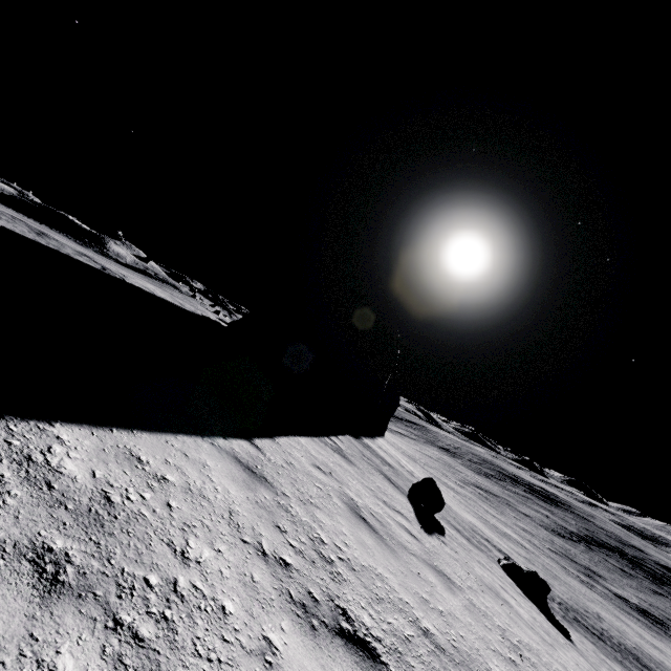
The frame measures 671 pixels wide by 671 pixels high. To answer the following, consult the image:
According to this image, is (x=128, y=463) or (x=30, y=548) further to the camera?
(x=128, y=463)

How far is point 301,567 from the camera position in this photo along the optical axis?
3232 millimetres

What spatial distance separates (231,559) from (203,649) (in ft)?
2.65

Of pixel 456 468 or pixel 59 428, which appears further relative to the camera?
pixel 456 468

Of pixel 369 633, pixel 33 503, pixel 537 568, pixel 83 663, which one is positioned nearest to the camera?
pixel 83 663

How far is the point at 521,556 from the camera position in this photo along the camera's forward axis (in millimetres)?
19641

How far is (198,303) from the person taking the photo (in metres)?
71.6

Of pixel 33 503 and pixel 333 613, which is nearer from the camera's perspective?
pixel 33 503

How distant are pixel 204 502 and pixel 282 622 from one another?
1.17 m

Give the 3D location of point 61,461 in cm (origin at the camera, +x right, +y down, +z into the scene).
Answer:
(-189, 87, 232)

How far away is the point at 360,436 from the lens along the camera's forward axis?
17578mm

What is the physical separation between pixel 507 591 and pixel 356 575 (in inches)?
305

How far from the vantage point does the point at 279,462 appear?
18.2ft

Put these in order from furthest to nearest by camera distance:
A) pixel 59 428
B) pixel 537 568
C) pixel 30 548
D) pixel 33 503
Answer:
1. pixel 537 568
2. pixel 59 428
3. pixel 33 503
4. pixel 30 548

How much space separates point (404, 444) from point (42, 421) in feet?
142

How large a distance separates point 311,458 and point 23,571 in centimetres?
592

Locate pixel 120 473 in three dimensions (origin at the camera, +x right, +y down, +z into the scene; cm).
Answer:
(-169, 108, 263)

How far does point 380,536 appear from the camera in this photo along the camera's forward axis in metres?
5.64

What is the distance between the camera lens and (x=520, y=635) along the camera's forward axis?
5941 mm

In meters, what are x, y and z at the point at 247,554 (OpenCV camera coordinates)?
(-0.74, 1.86, 2.85)

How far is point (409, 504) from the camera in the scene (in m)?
9.80

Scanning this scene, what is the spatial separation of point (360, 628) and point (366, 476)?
6.61 meters

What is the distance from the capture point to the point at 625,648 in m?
14.9
